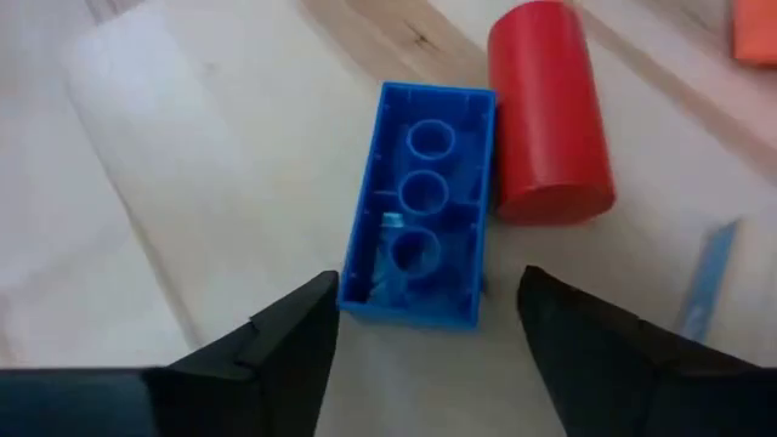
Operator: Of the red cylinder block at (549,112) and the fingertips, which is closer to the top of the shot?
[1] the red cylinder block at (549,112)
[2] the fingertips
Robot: 1
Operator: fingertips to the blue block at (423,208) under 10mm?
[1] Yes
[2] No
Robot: 2
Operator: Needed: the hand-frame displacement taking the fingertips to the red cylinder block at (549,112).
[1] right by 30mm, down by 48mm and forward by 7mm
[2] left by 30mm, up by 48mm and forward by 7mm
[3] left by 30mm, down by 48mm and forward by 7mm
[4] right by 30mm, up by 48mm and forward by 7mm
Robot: 4
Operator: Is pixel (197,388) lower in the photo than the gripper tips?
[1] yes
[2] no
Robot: 1
